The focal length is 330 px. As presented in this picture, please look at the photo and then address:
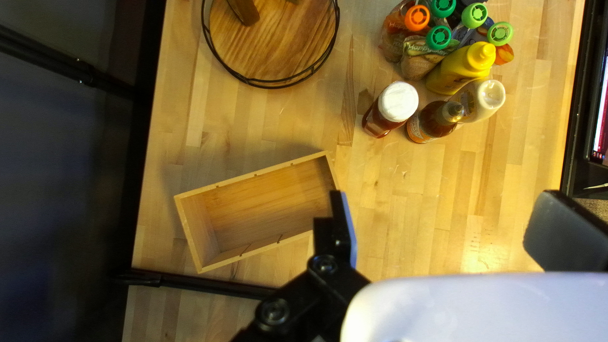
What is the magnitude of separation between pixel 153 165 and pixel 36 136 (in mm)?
190

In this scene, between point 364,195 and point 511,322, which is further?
point 364,195

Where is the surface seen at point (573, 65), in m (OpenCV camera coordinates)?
(0.493, -0.204, 0.602)

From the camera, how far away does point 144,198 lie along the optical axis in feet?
2.066

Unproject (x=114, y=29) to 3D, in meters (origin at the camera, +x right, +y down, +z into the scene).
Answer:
(-0.415, -0.327, 0.735)

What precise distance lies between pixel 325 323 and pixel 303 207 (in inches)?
19.87

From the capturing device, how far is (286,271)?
2.025 feet

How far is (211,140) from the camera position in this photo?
0.625 m

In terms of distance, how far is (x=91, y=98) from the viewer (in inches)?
26.91

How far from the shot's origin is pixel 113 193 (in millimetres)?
778

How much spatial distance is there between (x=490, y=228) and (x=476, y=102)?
254 mm

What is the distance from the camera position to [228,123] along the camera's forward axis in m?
0.624

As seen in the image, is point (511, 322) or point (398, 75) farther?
point (398, 75)

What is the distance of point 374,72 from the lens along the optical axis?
2.015 feet

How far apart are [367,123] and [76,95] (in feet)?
1.836

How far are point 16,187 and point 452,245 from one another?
0.750 m

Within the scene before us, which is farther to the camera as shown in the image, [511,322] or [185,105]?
[185,105]

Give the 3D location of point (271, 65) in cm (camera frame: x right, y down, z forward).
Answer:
(-5.6, -20.1, 59.7)

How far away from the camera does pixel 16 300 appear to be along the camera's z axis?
0.558m

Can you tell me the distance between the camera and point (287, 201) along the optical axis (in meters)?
0.611

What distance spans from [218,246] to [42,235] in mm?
314
